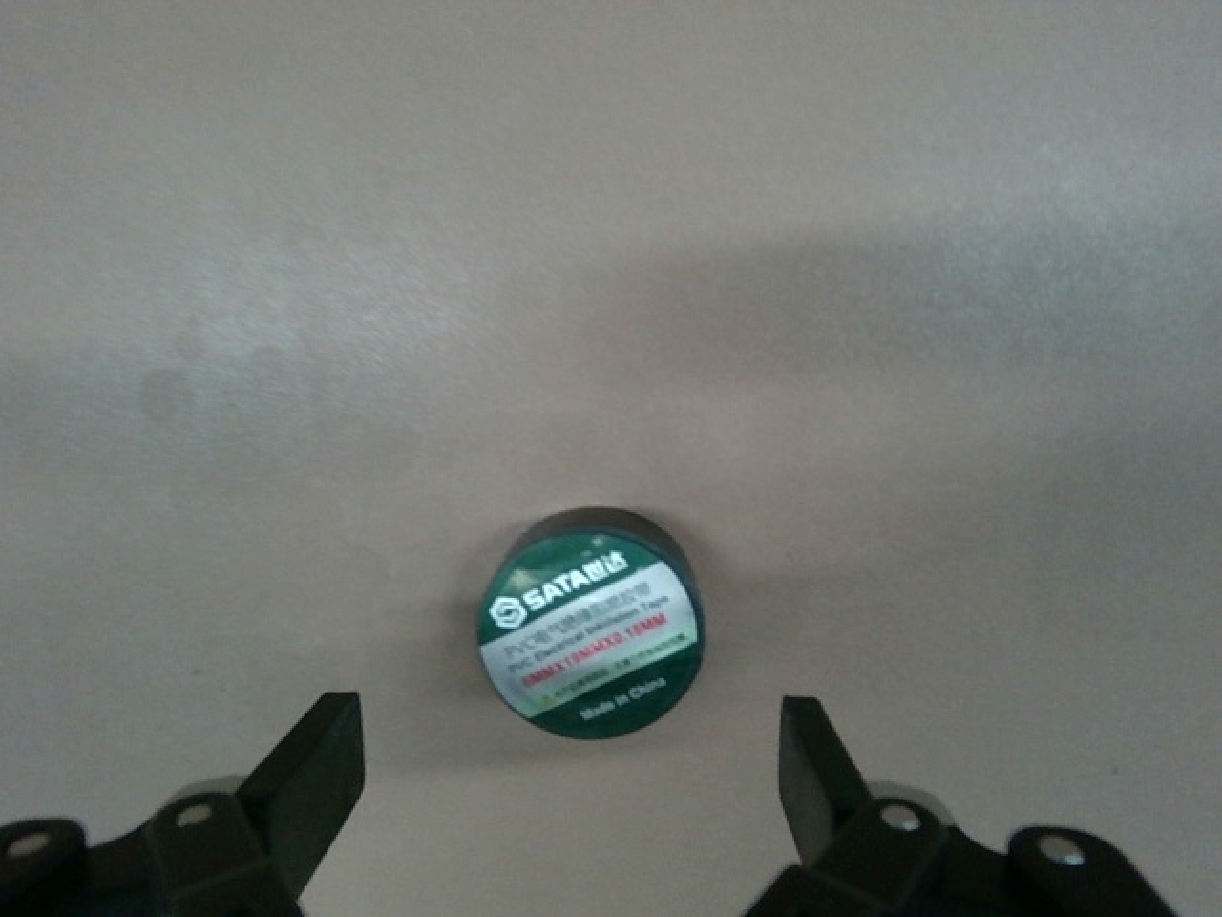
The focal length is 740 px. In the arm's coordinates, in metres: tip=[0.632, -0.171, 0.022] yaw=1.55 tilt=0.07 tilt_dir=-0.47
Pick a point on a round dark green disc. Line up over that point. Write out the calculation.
Round dark green disc: pixel (587, 616)
Spot straight below the gripper: (573, 730)
Gap right in the picture ≈ 0.004 m
Gap up in the picture ≈ 0.028 m
Picture right, in the arm's axes = (cos(yaw), sin(yaw)) = (cos(1.55), sin(1.55)) = (0.021, 1.000)
Picture up, in the arm's axes = (-sin(yaw), cos(yaw)) = (-1.000, 0.021)
Move = gap right × picture right + gap up × picture up = 0.004 × (0.021, 1.000) + 0.028 × (-1.000, 0.021) = (-0.028, 0.005) m
Target = tip + move = (0.632, -0.171) + (-0.028, 0.005) = (0.604, -0.166) m
Distance to move = √((-0.028)² + 0.005²) = 0.028 m
Lined up already (within 0.02 m)? 0.028 ≥ 0.02, so no
